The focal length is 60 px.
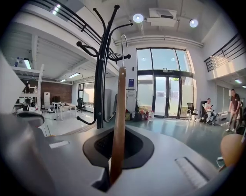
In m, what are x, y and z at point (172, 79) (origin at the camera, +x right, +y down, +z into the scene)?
(2.724, -0.982, 2.598)

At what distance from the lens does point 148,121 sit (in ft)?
8.649

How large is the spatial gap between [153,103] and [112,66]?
9.052 ft

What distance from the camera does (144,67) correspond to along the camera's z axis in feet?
9.961

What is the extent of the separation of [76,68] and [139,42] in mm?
3807

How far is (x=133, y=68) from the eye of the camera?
2999 millimetres

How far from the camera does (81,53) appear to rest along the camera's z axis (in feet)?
3.702

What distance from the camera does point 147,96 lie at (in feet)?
10.013

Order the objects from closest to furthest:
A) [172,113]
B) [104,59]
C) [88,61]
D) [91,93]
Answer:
[104,59] < [88,61] < [172,113] < [91,93]

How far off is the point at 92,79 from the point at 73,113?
2.879 m

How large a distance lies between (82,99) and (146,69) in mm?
5347

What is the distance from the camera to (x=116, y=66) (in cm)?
271.1

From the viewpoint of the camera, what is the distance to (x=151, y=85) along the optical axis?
2980 mm

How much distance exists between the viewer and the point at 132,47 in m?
2.972

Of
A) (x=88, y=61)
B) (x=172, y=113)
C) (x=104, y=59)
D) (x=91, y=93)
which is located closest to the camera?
(x=104, y=59)

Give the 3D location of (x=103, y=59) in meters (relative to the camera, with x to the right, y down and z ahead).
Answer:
(-0.092, -0.183, 0.238)

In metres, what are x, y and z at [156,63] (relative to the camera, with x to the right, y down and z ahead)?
(1.890, -1.924, 2.791)

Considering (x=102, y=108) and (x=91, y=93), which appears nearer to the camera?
(x=102, y=108)

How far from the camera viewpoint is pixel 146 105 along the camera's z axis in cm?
306.8

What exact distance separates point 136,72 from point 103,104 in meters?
3.157

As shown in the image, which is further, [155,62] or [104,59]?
[155,62]

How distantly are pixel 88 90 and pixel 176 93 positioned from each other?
6.061 m

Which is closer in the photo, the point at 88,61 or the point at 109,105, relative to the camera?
the point at 88,61
